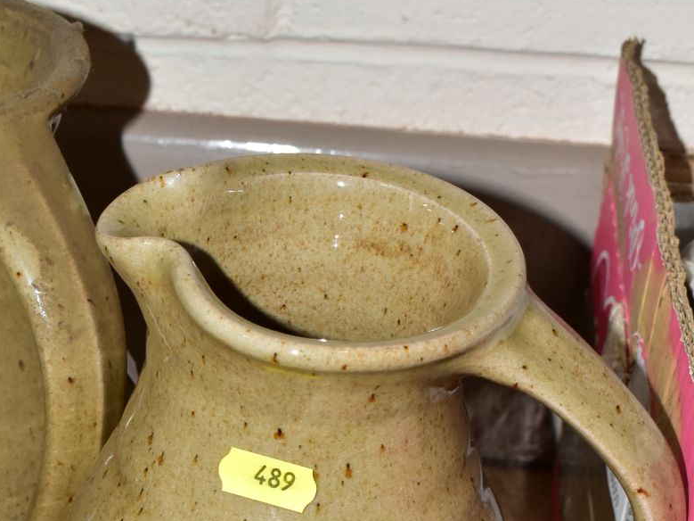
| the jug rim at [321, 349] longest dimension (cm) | 14.4 |
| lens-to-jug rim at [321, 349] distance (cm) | 83.9 |
